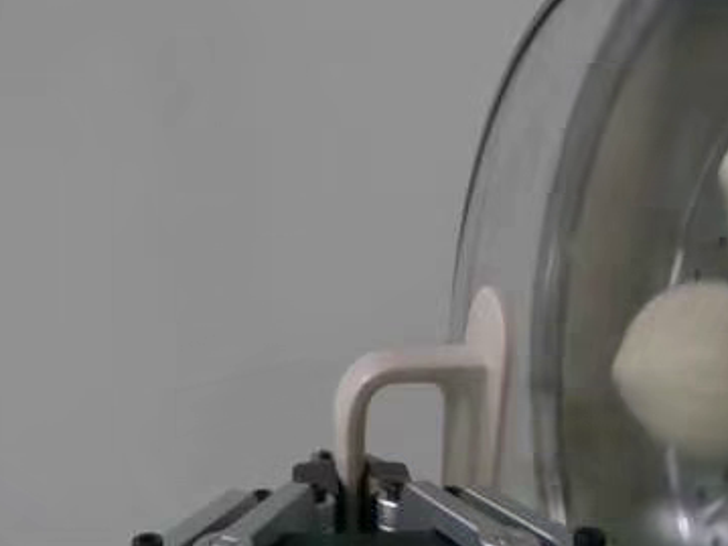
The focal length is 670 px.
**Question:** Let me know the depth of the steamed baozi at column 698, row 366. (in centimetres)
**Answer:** 28.5 cm

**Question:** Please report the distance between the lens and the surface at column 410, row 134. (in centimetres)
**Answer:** 52.9 cm

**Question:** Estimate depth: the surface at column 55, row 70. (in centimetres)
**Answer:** 52.0 cm

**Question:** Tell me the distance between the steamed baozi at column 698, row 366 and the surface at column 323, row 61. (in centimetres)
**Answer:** 35.5 cm

